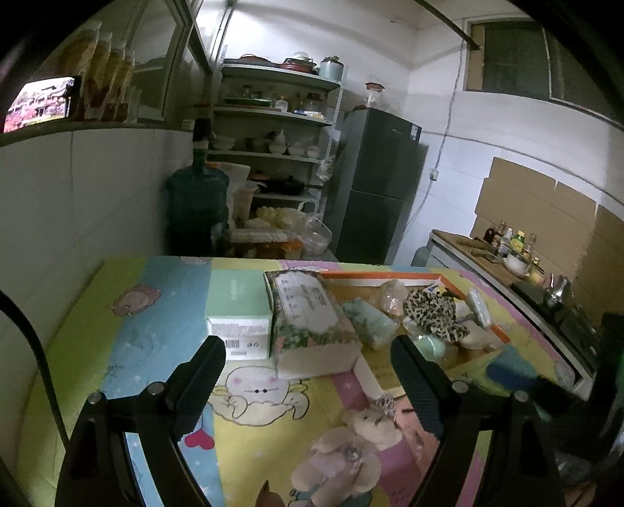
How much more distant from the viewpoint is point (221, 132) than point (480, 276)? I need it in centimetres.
73.0 cm
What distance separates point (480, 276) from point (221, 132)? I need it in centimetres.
210.6 cm
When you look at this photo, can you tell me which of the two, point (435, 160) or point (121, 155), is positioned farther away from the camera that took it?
point (435, 160)
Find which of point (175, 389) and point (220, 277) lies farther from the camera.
point (220, 277)
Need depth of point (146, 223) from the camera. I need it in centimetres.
61.9 cm
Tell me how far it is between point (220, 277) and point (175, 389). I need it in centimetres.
21.0 cm
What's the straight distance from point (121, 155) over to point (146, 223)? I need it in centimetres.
28.4 cm
